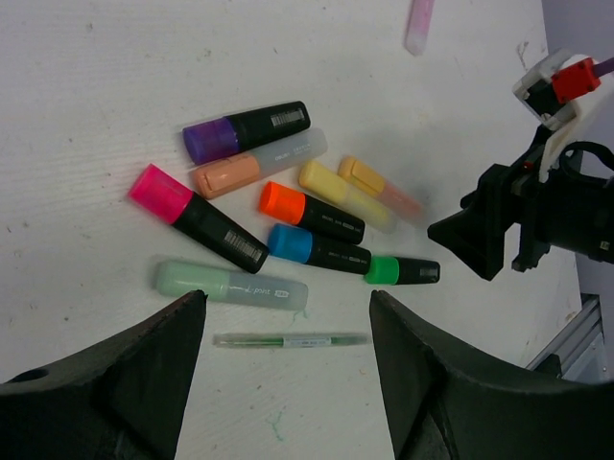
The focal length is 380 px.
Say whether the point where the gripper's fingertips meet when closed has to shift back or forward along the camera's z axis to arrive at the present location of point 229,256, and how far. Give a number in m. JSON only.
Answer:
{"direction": "forward", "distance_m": 0.119}

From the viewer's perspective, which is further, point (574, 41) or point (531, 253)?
point (574, 41)

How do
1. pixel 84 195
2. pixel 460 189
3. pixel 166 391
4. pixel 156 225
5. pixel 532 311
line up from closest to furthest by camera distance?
pixel 166 391 < pixel 84 195 < pixel 156 225 < pixel 460 189 < pixel 532 311

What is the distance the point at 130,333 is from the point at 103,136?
7.06 inches

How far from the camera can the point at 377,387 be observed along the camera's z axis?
14.41 inches

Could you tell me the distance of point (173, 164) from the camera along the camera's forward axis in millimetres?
256

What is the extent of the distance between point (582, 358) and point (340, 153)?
23.95 inches

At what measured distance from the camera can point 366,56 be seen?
36.2 centimetres

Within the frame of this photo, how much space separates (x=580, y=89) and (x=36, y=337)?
34.8 centimetres

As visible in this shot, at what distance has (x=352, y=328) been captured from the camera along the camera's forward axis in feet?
1.143

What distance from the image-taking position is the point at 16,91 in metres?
0.207

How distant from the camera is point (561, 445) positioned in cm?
4.6

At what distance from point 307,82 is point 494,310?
378 mm

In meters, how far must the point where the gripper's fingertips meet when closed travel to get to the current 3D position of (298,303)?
0.154

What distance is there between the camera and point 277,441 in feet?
0.985

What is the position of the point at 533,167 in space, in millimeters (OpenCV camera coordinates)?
(155, -46, 260)

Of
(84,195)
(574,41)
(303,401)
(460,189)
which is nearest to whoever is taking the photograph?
(84,195)

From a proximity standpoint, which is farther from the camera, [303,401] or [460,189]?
[460,189]

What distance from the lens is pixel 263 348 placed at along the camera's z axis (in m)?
0.294

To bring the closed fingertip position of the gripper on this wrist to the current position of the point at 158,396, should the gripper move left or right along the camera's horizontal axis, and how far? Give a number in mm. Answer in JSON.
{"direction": "left", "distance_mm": 33}

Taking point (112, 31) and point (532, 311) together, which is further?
point (532, 311)

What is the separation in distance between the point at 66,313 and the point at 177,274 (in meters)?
0.066

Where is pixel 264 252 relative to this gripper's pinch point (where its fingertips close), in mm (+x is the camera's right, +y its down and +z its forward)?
(-29, -10, 135)

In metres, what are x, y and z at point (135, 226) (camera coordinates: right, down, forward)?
(-0.115, -0.004, 0.242)

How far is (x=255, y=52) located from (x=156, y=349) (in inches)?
10.28

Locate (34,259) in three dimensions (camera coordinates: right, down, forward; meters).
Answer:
(-0.159, 0.015, 0.210)

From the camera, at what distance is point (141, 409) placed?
8.9 cm
